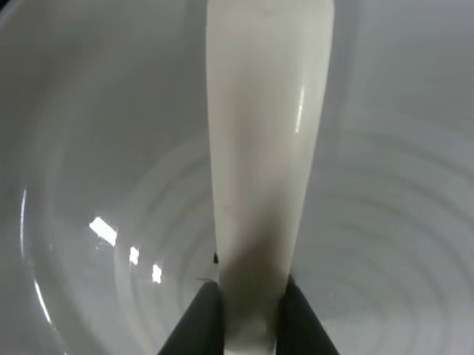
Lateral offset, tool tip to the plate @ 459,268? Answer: The side-to-side move that centers the gripper on the plate @ 459,268 is 4.6 centimeters right.
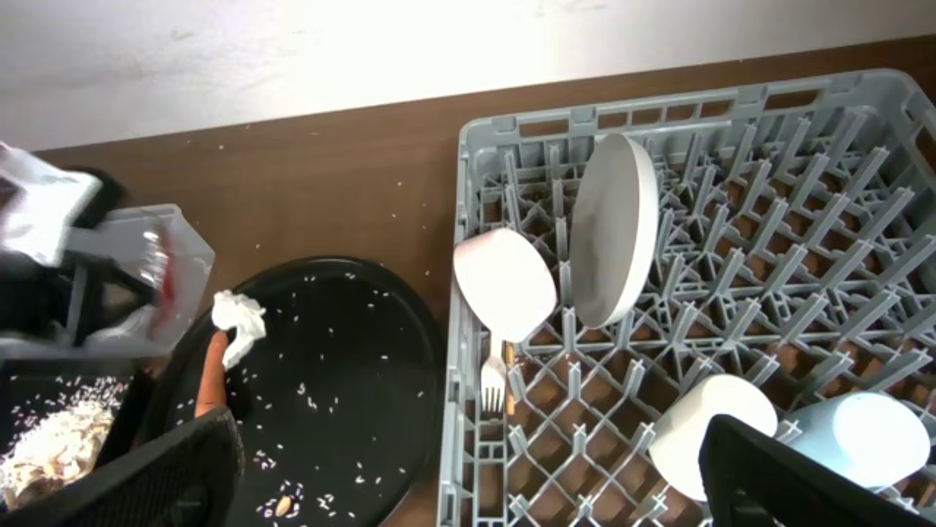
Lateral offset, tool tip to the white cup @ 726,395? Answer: The side-to-side move that centers the gripper on the white cup @ 726,395 is 20.0 centimeters right.
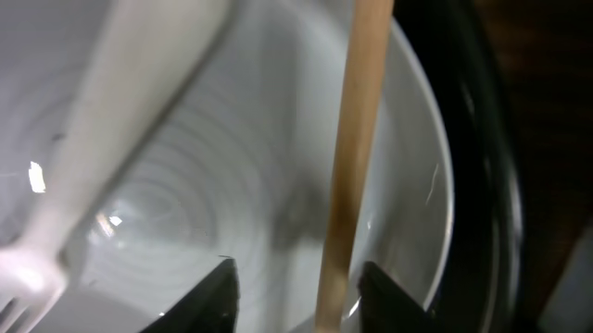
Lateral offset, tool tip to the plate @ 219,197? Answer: The side-to-side move that centers the gripper on the plate @ 219,197 is 2.6 centimeters left.
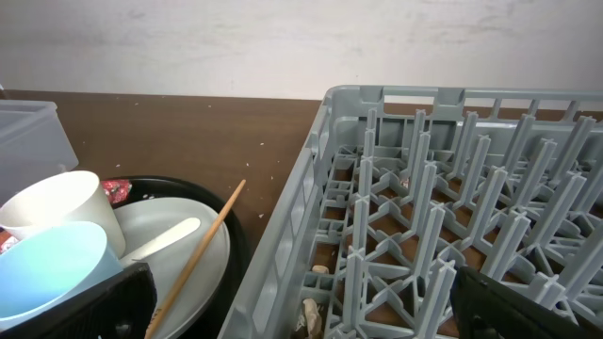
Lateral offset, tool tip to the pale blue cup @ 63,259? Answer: The side-to-side move that centers the gripper on the pale blue cup @ 63,259 is 18.3 centimeters left.
